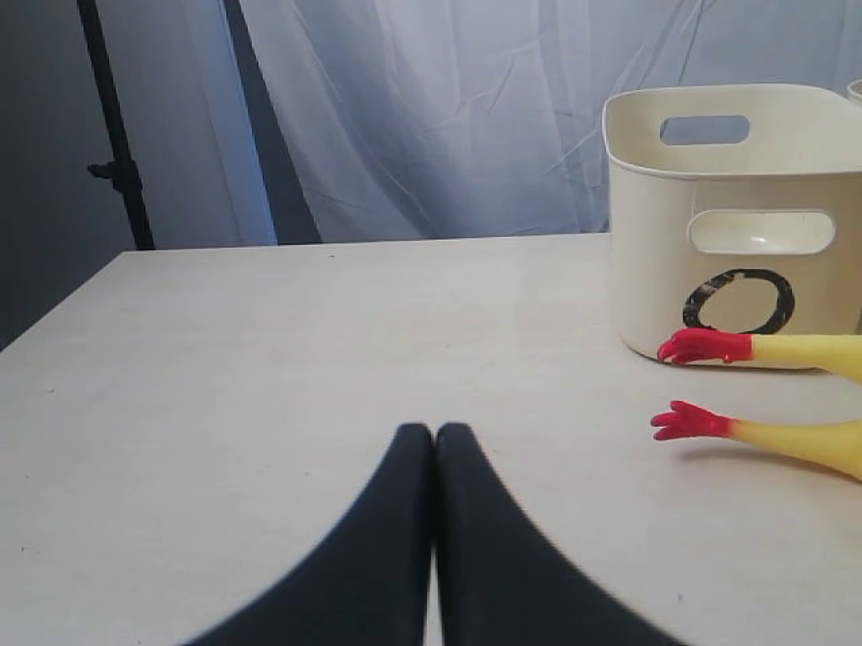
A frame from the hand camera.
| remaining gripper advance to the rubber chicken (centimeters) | 19.9 |
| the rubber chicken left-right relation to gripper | right |
